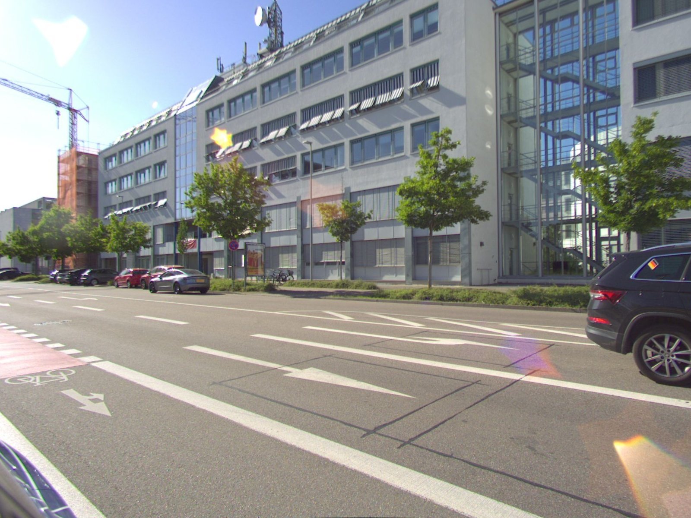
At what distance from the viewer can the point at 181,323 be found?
11.7m

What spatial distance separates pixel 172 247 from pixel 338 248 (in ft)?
85.9

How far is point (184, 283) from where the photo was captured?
80.7 feet

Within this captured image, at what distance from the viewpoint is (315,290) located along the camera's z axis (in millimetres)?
26886

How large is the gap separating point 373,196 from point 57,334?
73.4 feet

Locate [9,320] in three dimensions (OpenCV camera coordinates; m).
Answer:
(-10.07, 1.80, 13.46)

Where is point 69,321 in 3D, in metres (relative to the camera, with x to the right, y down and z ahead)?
(-7.79, 1.73, 12.60)

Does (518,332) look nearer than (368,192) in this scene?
Yes

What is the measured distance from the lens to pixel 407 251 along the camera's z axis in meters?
27.8

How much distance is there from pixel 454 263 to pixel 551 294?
8.32m

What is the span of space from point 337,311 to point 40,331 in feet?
25.8

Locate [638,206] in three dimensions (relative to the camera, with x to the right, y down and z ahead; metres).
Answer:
(10.96, -1.90, 15.59)

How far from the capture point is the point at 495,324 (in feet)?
33.5

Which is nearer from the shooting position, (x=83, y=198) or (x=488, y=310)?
(x=488, y=310)

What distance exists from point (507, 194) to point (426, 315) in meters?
20.0

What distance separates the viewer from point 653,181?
1522 centimetres

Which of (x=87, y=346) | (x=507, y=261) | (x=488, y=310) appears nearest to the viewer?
(x=87, y=346)

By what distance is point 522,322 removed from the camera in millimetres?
10616

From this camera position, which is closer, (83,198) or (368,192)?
(368,192)

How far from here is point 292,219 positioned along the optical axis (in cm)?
3594

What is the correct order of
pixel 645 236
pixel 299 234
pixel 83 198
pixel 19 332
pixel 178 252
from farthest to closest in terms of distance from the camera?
1. pixel 83 198
2. pixel 178 252
3. pixel 299 234
4. pixel 645 236
5. pixel 19 332

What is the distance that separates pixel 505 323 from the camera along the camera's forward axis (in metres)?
10.3

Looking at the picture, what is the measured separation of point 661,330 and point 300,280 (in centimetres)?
3101
